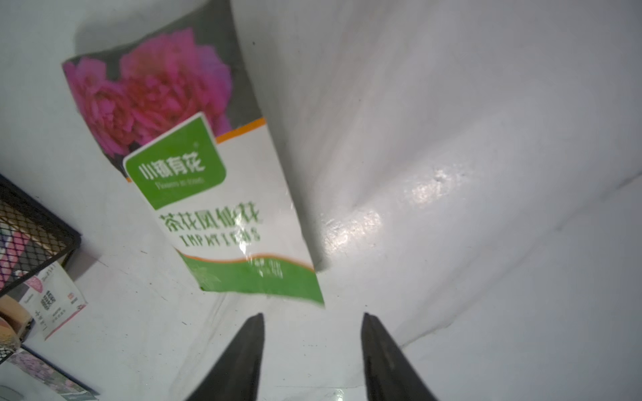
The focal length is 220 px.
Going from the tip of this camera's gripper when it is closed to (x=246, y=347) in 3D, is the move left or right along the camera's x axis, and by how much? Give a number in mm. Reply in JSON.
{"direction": "left", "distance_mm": 22}

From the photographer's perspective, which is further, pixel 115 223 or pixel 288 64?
pixel 115 223

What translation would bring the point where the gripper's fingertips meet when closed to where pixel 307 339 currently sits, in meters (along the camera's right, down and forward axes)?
(-0.006, 0.057, 0.092)

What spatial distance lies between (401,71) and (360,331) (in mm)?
162

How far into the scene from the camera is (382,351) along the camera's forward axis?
72mm

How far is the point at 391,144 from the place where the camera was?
0.104 m

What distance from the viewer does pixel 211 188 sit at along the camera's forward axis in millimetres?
114

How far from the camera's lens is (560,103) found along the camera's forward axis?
8.6cm

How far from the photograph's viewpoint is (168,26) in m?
0.094

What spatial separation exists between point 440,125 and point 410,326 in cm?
12.9

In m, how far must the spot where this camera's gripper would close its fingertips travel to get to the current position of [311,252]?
0.051

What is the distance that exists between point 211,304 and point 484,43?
22.5cm

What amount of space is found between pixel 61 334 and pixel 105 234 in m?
0.217

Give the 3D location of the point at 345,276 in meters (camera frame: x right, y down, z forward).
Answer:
(0.021, 0.047, 0.147)

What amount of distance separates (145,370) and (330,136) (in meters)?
0.351

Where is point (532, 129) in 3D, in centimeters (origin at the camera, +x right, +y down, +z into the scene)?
(9.0, -2.7, 9.1)

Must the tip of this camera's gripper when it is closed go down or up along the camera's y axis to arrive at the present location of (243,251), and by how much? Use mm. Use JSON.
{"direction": "up", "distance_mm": 23}

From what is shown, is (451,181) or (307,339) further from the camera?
(307,339)

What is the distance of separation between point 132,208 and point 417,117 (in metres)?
0.178

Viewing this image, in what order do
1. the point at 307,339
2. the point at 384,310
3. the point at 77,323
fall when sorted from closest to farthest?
the point at 384,310, the point at 307,339, the point at 77,323

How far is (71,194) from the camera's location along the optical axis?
0.153 metres

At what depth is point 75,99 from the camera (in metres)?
0.107

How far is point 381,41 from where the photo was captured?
0.284 ft

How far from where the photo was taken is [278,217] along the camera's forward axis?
121mm

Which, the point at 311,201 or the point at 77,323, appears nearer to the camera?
the point at 311,201

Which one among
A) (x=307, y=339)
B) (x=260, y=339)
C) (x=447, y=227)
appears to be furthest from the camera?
(x=307, y=339)

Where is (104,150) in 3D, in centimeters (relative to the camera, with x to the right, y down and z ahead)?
(-11.0, -2.5, 11.8)
